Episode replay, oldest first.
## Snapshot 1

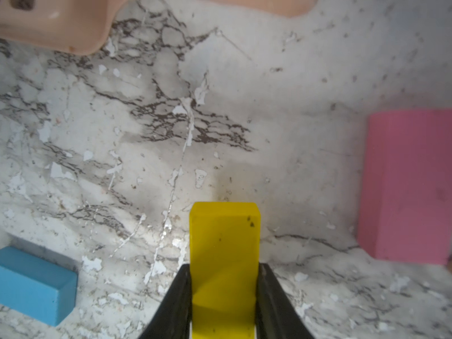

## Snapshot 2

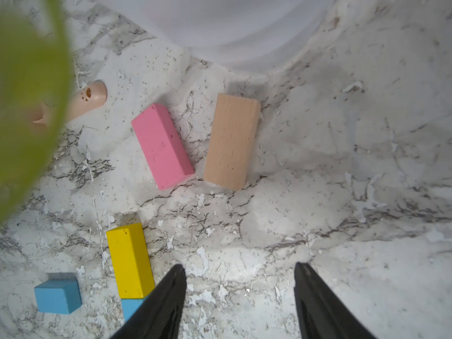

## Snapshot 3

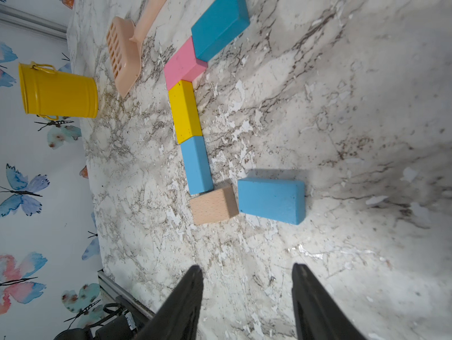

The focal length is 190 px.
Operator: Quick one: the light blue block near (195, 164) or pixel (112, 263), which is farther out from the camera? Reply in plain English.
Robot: Probably pixel (112, 263).
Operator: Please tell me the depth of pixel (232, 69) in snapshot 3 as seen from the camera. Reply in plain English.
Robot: It's roughly 0.18 metres from the lens.
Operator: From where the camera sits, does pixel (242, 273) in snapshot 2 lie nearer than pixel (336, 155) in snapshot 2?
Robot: no
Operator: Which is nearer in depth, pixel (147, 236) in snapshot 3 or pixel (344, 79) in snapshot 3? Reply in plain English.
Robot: Pixel (344, 79) in snapshot 3 is closer.
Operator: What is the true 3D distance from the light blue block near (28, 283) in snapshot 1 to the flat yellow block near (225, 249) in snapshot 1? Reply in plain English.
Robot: My estimate is 0.13 metres.
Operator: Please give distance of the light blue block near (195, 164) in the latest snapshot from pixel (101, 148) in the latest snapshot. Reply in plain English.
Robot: Roughly 0.41 metres in a straight line.
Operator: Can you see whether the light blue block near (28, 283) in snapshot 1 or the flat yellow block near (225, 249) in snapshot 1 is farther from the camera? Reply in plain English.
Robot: The more distant is the light blue block.
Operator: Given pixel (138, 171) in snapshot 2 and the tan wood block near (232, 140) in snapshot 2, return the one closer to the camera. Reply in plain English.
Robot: The tan wood block near (232, 140) in snapshot 2, I think.
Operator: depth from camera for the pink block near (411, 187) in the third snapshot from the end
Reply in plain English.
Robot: About 0.08 metres.
